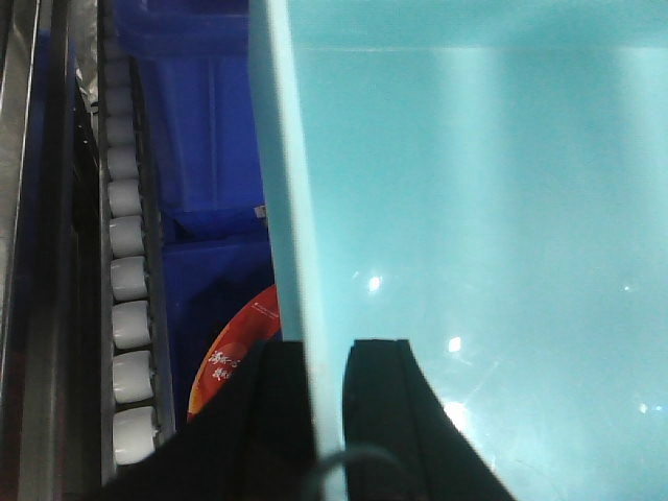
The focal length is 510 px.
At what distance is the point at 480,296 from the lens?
0.21m

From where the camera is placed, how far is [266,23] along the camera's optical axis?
0.13 m

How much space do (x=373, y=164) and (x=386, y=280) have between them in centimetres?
4.8

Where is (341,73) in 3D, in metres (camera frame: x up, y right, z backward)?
(0.064, 0.008, -0.214)

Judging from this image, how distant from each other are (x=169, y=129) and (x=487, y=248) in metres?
0.24

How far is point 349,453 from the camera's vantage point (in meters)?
0.08

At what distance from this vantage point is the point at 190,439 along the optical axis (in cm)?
7.6

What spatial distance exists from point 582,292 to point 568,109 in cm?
8.2

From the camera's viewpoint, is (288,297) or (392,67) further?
(392,67)

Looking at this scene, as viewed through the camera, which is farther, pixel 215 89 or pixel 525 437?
pixel 215 89

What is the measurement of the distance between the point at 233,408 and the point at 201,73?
26.0 centimetres

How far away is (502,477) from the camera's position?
0.642 ft

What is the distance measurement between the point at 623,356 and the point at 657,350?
1.7cm

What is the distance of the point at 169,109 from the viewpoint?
1.108 feet

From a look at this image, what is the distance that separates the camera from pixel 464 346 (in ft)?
0.67

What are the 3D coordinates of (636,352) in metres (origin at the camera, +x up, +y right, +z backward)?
(-0.053, 0.133, -0.219)

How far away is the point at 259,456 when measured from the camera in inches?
3.04

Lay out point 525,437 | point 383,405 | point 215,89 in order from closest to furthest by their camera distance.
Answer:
1. point 383,405
2. point 525,437
3. point 215,89

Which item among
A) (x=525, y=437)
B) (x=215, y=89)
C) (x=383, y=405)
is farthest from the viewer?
(x=215, y=89)

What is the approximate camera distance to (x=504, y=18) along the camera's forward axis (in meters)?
0.21

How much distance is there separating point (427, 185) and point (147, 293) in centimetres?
24.6

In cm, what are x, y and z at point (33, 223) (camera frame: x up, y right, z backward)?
(0.3, -19.4, -35.2)

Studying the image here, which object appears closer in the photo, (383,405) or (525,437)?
(383,405)
